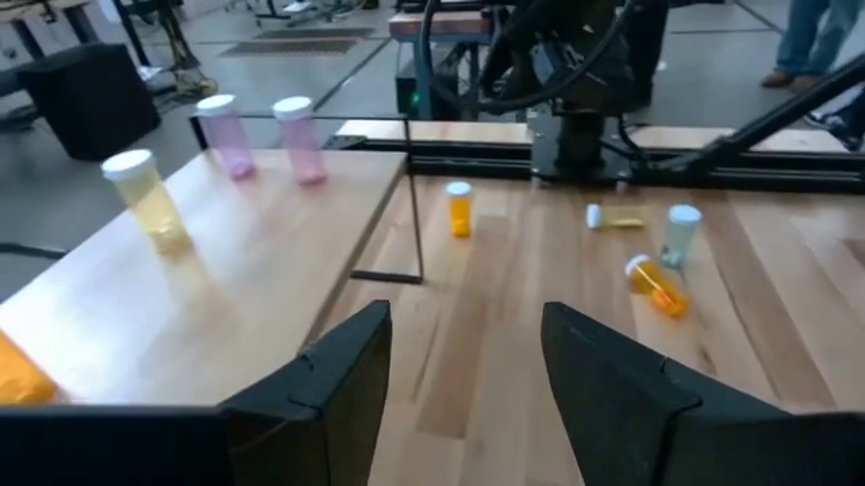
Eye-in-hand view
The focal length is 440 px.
From the wrist camera's view, if the gripper slides right, is it moving away from or toward the pale yellow bottle near (130, 168)?
Answer: away from
Suppose the orange bottle near (29, 389) gets towed away from the pink bottle near (292, 108). Which side of the orange bottle near (29, 389) is at the front, right or left?
Answer: left
In a horizontally flipped copy of this photo, which side of the pale yellow bottle near (130, 168) would the pink bottle near (292, 108) be on: right or left?
Answer: left
Sorting the pale yellow bottle near (130, 168) and the orange bottle near (29, 389) by pixel row counted from the top, smallest first, which ends up first in the list: the pale yellow bottle near (130, 168) or the orange bottle near (29, 389)?
Answer: the pale yellow bottle
Where, right or left, would the orange bottle near (29, 389) be in a top-bottom flipped copy of the picture?
Answer: left
